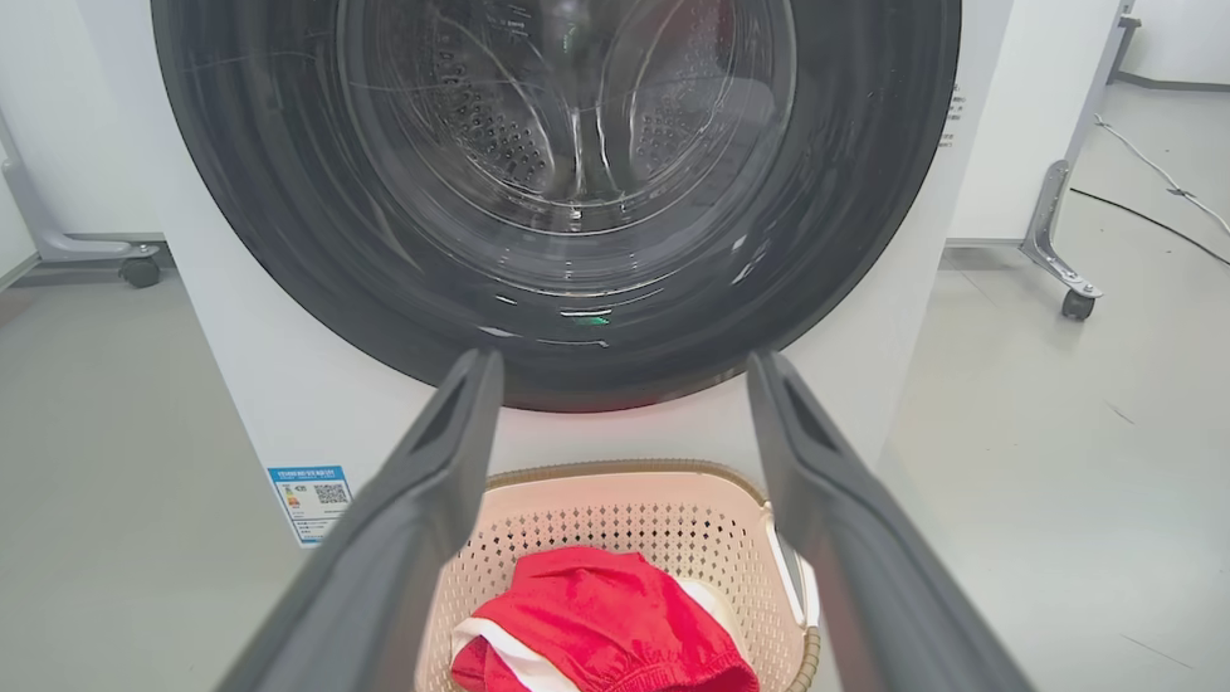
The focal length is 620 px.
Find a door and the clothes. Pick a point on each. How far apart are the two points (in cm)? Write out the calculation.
Door: at (554, 102), depth ≈ 44.2 cm
Clothes: at (599, 643), depth ≈ 43.5 cm
Gap across the image ≈ 38.8 cm
Depth gap = 44.2 - 43.5 = 0.7 cm
Distance = √(gap across the image² + depth gap²) = √(38.8² + 0.7²) = 38.8 cm
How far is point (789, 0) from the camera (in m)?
0.37
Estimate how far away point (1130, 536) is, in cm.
68.0
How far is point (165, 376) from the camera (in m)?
0.86
